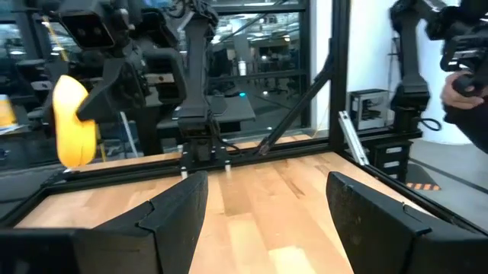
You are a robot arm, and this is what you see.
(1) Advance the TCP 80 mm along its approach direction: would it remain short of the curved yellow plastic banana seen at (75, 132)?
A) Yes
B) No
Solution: A)
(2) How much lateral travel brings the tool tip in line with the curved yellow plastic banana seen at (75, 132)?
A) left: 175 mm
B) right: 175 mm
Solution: A)
